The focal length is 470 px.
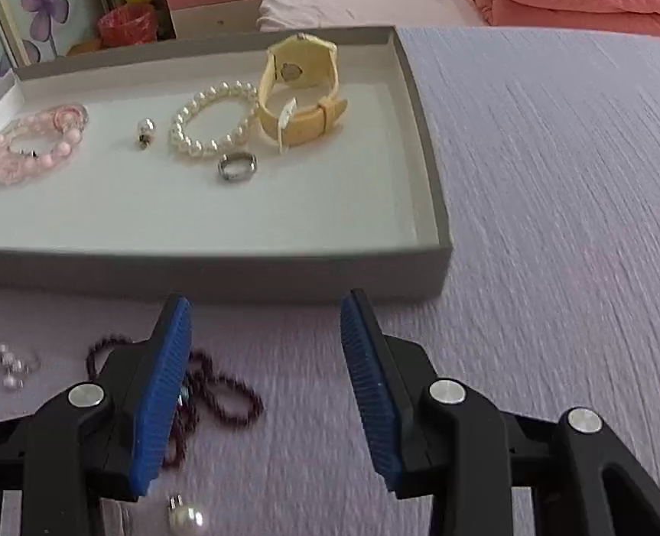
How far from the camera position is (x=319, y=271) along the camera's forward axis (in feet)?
0.586

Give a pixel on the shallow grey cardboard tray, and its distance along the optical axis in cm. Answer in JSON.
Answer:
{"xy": [161, 260], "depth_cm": 17.6}

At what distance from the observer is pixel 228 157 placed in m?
0.259

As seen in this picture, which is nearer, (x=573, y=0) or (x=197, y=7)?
(x=573, y=0)

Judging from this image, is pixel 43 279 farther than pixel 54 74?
No

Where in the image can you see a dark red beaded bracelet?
(216, 395)

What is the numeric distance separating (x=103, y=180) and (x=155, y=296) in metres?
0.106

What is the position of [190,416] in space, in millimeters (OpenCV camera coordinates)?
(-51, 58, 168)

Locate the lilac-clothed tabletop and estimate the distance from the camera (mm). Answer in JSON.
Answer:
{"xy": [611, 300], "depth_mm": 190}

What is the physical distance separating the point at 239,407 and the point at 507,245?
13.9cm

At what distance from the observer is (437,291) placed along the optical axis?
191 mm

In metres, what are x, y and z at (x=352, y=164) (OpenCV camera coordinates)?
(0.013, -0.056, 0.254)

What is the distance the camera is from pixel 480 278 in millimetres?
205

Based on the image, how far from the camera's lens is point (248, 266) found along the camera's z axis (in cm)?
17.7

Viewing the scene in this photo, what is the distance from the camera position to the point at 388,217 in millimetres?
228

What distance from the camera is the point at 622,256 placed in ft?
0.669

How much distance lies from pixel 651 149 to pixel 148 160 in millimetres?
325

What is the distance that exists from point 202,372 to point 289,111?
15.1 centimetres

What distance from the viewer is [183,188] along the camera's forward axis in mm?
250

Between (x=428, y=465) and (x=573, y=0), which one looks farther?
(x=573, y=0)
